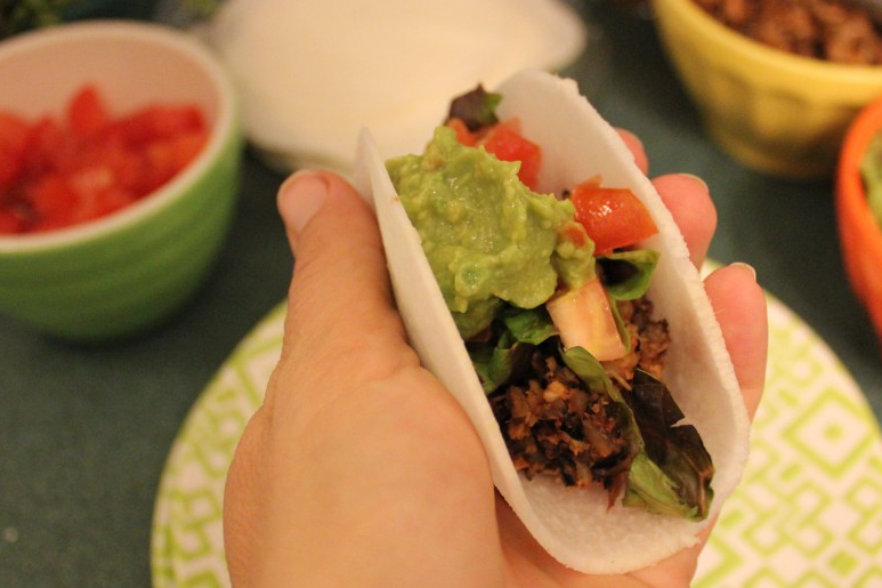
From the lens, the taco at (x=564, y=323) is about 24 cm away.
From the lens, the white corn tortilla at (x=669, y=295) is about 25 cm away.
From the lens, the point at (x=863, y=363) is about 37 cm away.
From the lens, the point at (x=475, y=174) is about 24 cm away.
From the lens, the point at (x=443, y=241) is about 24 cm away.
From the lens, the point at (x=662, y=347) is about 25 cm away.
